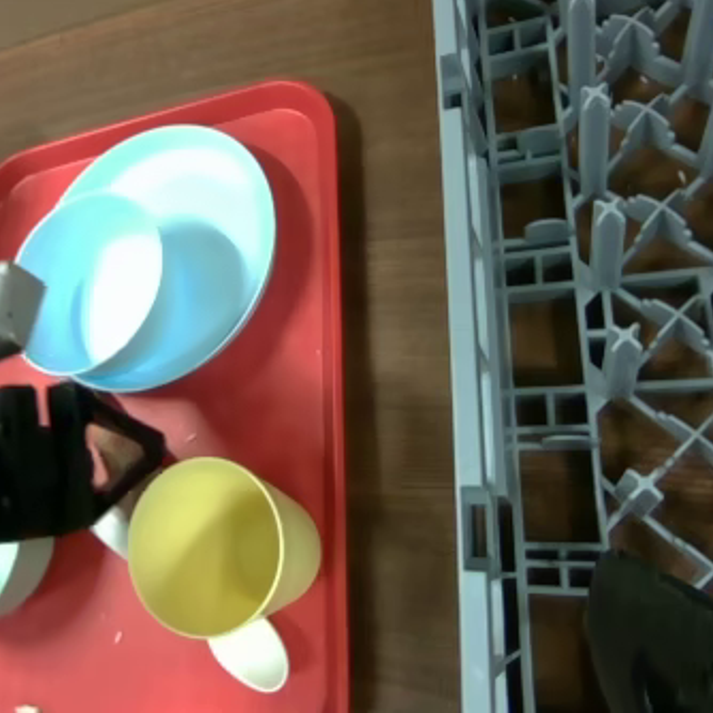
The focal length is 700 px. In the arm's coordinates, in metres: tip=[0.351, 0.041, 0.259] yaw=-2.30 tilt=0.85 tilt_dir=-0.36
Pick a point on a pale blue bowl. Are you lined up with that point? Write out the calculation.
Pale blue bowl: at (105, 284)
Where the gripper would land if lowered straight down: (476, 580)
Gap right in the picture ≈ -0.207 m
Gap up in the picture ≈ 0.176 m
Picture right, in the arm's axes = (cos(yaw), sin(yaw)) = (cos(-2.30), sin(-2.30)) = (-0.666, -0.746)
Picture up, in the arm's axes = (-sin(yaw), cos(yaw)) = (0.746, -0.666)
Move = gap right * picture right + gap up * picture up = -0.207 * (-0.666, -0.746) + 0.176 * (0.746, -0.666) = (0.269, 0.037) m
Target = tip + move = (0.351, 0.041) + (0.269, 0.037) = (0.620, 0.078) m
Length of the move = sqrt(0.269^2 + 0.037^2) = 0.272 m
Lined up (within 0.02 m)? 0.272 >= 0.02, so no
